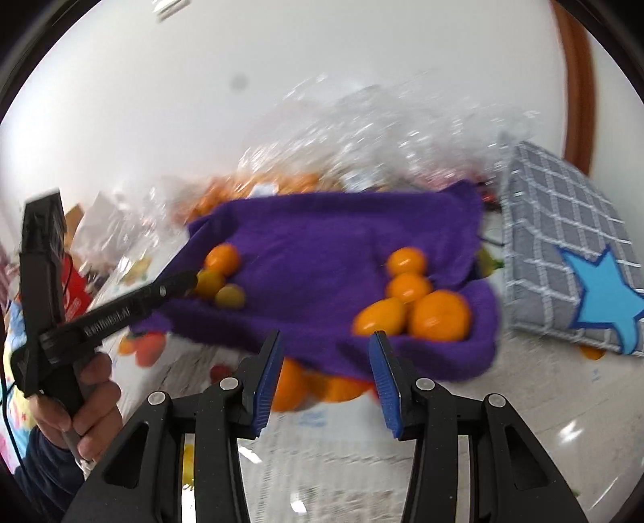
Operator: 20 centimetres — is the spot at (401, 156) closer than that to the camera? (Y/N)
Robot: N
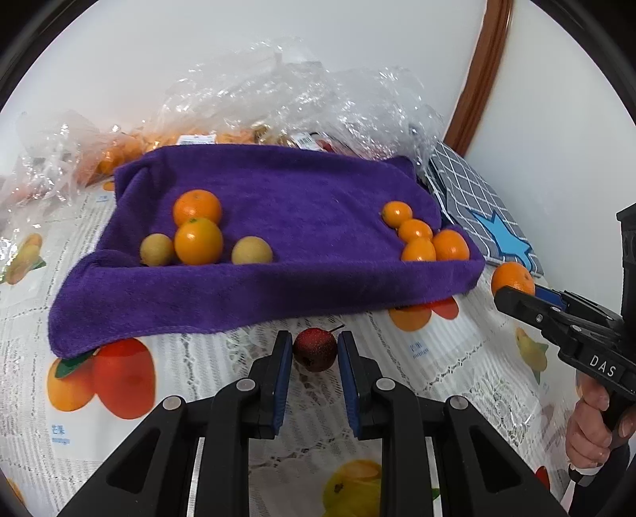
Operator: 20 centimetres — is the spot at (371, 146) closer than that to the camera? (Y/N)
Robot: N
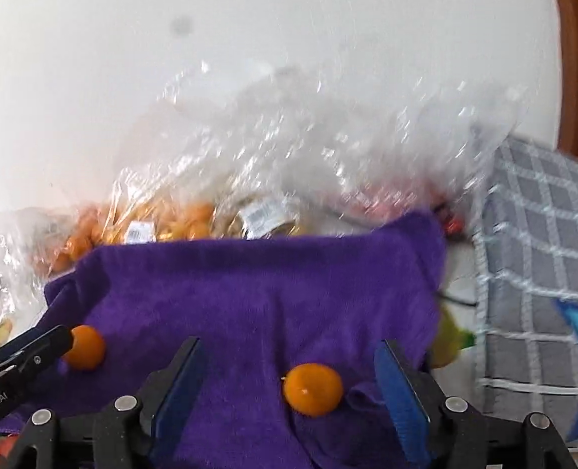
Operator: 60 centimetres — is the spot at (305, 33) closer than that to the camera? (Y/N)
Robot: Y
